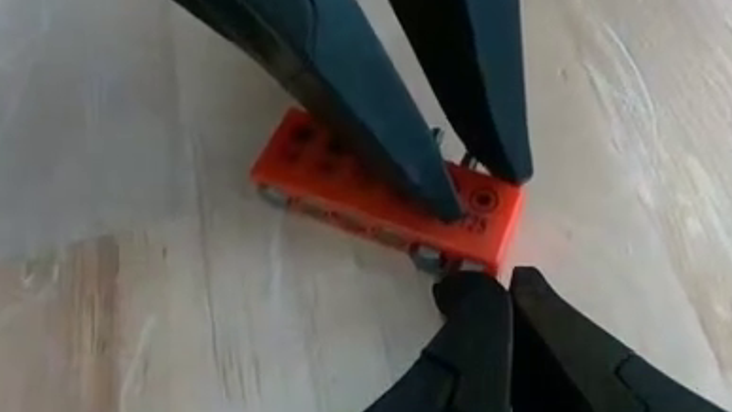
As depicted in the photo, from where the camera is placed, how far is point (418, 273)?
11.7 centimetres

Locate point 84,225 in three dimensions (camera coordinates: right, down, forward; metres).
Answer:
(-0.055, 0.004, 0.131)

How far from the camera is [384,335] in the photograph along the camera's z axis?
0.112m

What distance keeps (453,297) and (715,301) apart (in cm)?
4.8

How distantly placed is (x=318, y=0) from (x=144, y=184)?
64 millimetres

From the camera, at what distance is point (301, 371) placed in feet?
0.365

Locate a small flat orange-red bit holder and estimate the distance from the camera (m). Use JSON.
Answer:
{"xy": [379, 191], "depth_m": 0.116}

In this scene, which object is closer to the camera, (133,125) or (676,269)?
(676,269)

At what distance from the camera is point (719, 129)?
12.1 centimetres

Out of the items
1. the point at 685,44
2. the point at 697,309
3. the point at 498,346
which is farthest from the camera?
the point at 685,44

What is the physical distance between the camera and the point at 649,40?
136 mm

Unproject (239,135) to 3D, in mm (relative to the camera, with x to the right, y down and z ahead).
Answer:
(-27, -15, 138)

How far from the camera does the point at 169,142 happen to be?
0.139m

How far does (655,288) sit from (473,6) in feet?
0.197

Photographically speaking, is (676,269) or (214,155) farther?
(214,155)

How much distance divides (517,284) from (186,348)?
6.1 centimetres

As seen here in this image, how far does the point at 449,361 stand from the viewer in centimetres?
7.1

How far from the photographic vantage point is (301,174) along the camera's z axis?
12.2 centimetres
